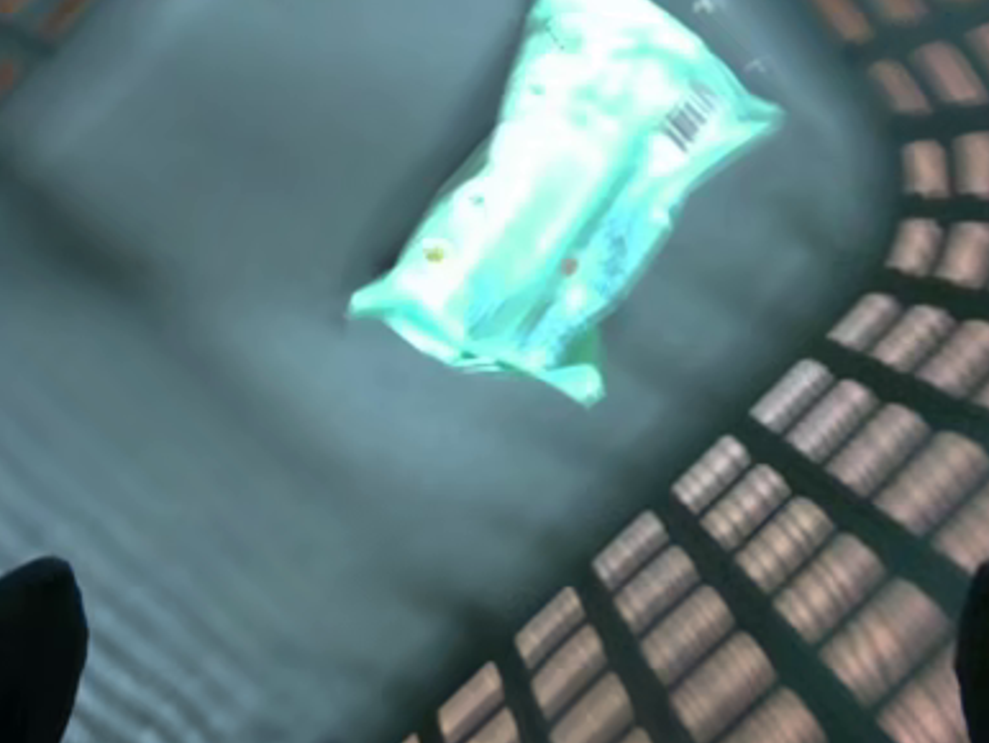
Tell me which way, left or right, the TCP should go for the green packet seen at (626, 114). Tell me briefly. The green packet seen at (626, 114) lies to the gripper's right.
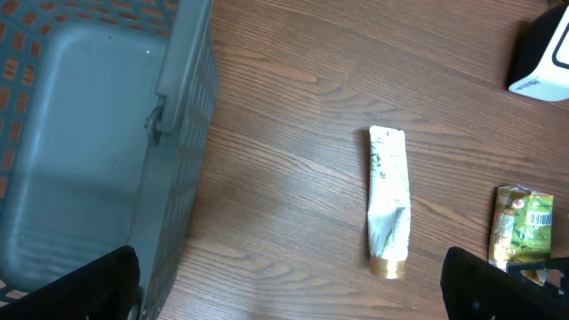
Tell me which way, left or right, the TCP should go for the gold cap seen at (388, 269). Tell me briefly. The gold cap seen at (388, 269) lies to the gripper's right.
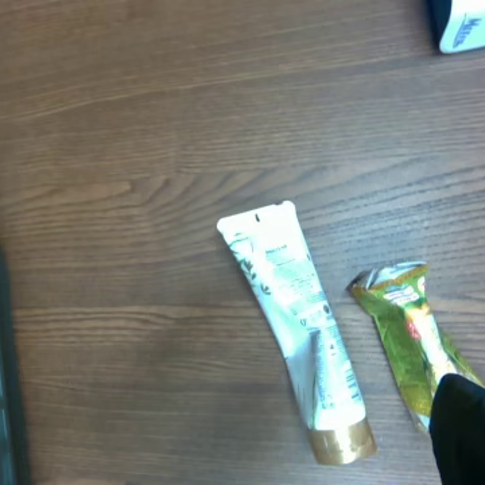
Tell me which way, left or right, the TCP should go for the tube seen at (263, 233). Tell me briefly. The tube seen at (263, 233) lies to the gripper's right.
